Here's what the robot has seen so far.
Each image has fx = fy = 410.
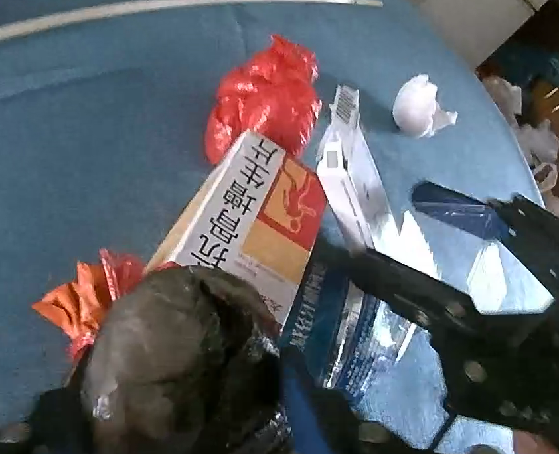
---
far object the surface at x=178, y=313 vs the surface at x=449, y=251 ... surface at x=449, y=251
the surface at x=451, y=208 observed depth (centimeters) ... 21.5
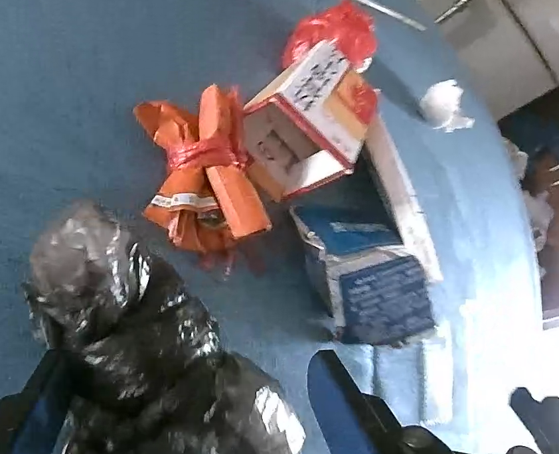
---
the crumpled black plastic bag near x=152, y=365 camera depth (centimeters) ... 10.2
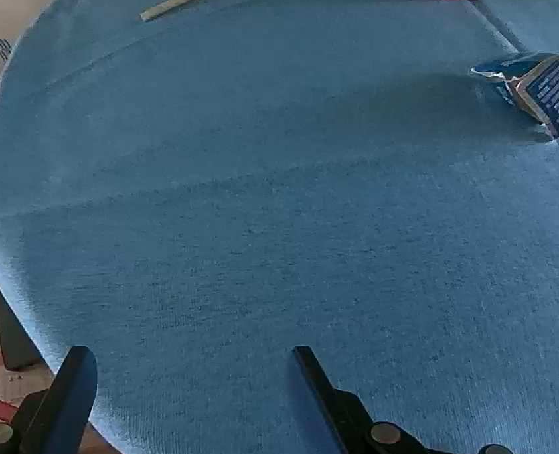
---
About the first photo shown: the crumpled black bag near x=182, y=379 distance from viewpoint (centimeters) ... 7.9
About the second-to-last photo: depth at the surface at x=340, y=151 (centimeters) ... 17.2
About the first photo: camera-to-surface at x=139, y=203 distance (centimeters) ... 17.2
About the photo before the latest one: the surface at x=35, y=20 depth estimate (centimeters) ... 14.1
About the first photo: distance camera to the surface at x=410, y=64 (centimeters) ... 38.3
